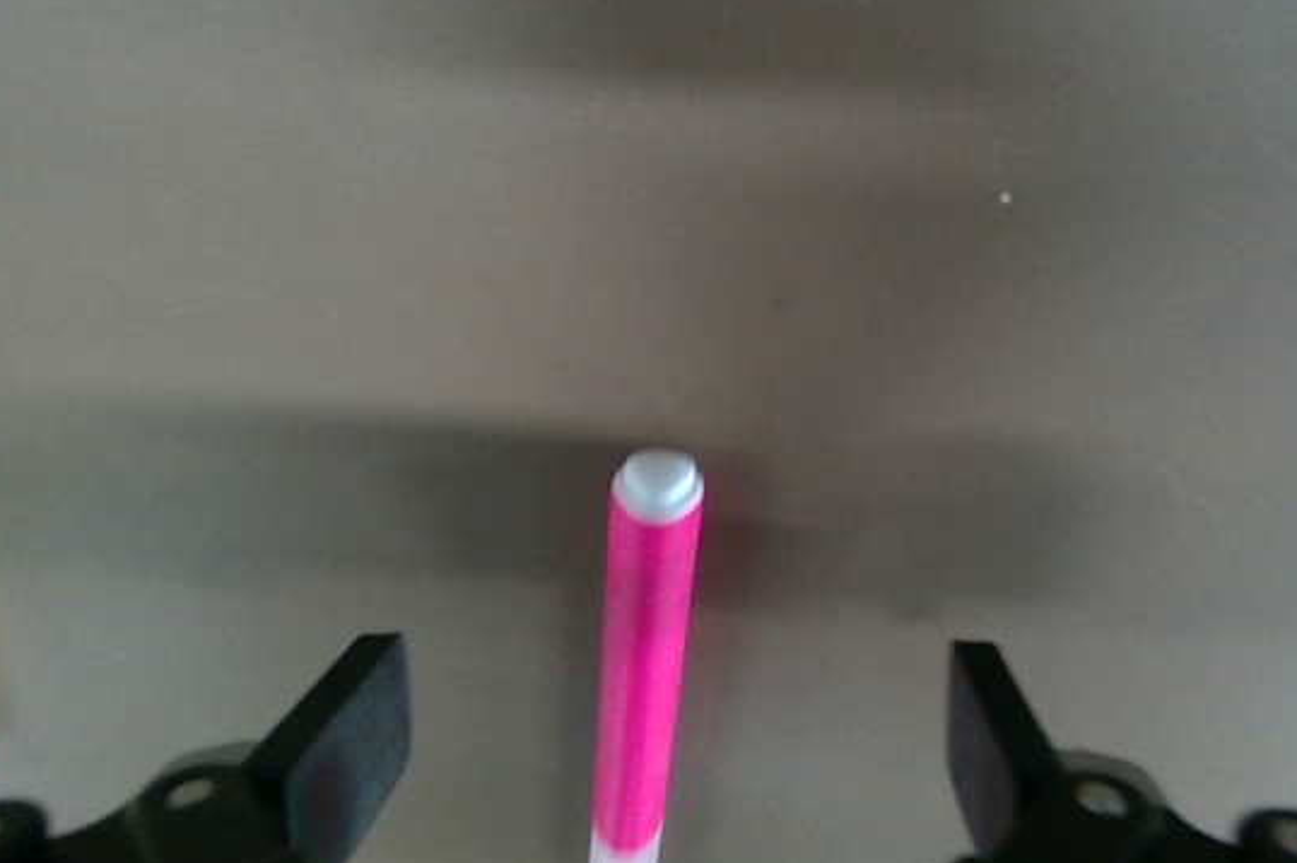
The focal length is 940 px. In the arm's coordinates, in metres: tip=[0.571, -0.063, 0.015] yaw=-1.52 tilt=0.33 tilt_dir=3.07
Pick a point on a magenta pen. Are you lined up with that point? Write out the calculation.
Magenta pen: pixel (644, 685)
Where the gripper would land: (692, 612)
Offset right in the picture ≈ -0.010 m
Offset up in the picture ≈ -0.016 m
Picture right, in the arm's axes = (cos(yaw), sin(yaw)) = (cos(-1.52), sin(-1.52)) = (0.051, -0.999)
Picture up, in the arm's axes = (-sin(yaw), cos(yaw)) = (0.999, 0.051)
Move = offset right * picture right + offset up * picture up = -0.010 * (0.051, -0.999) + (-0.016) * (0.999, 0.051) = (-0.016, 0.009) m
Goal = tip + move = (0.571, -0.063) + (-0.016, 0.009) = (0.555, -0.054) m
Distance to move = sqrt((-0.016)^2 + 0.009^2) = 0.018 m
Lined up (within 0.02 m)? 0.018 < 0.02, so yes
